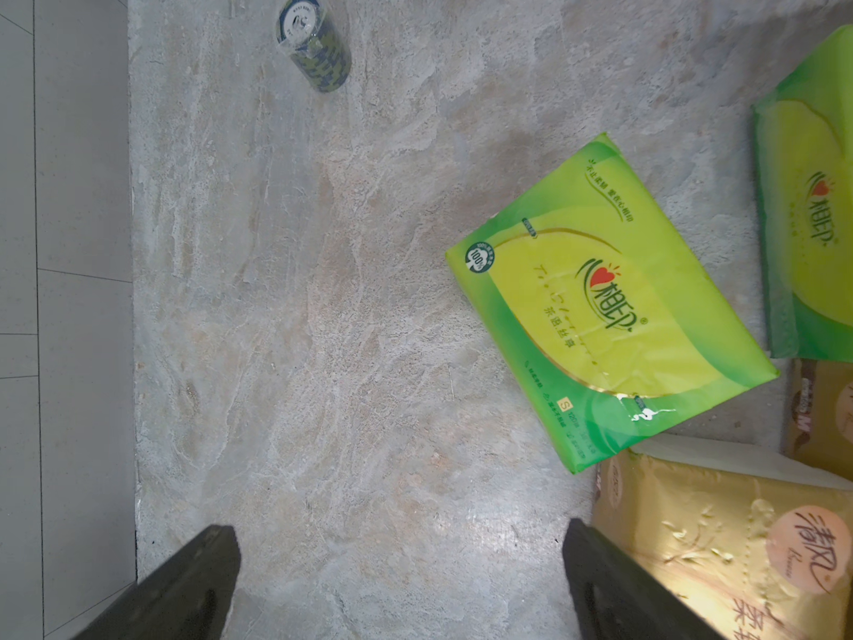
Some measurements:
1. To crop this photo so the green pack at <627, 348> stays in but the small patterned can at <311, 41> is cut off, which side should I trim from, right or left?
left
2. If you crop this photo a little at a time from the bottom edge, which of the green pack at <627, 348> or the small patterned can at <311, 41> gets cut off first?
the green pack
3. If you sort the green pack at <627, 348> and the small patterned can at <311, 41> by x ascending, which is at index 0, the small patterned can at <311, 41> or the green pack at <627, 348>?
the small patterned can
